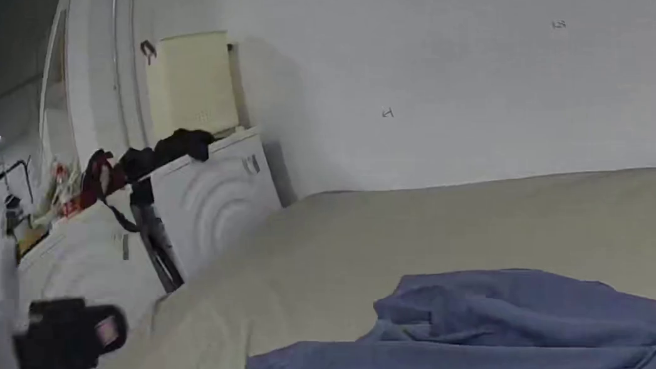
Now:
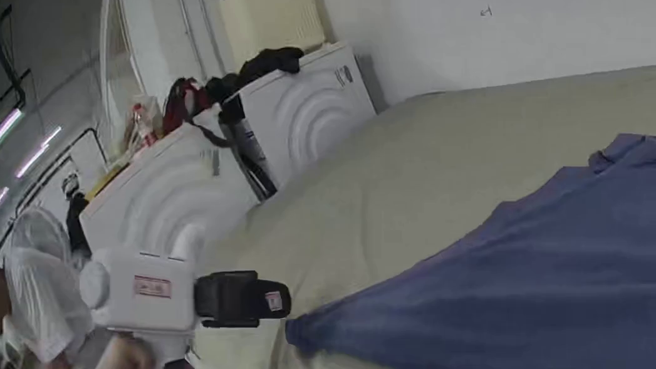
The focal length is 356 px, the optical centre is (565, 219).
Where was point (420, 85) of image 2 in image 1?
[325, 181]
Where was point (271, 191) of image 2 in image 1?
[177, 281]
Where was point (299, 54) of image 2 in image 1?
[210, 139]
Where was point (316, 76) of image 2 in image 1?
[225, 164]
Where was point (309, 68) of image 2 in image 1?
[218, 155]
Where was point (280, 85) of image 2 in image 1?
[189, 171]
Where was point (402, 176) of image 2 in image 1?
[287, 296]
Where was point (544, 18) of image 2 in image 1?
[442, 123]
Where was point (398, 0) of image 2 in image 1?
[308, 91]
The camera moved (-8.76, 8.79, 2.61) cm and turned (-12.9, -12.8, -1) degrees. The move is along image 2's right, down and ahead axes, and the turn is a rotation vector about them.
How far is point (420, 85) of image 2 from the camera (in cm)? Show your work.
Same point in image 1: (325, 181)
Lens distortion: too large to triangulate
Depth ≈ 134.8 cm
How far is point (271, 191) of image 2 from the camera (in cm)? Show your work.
Same point in image 1: (177, 281)
Lens distortion: too large to triangulate
Depth ≈ 93.9 cm
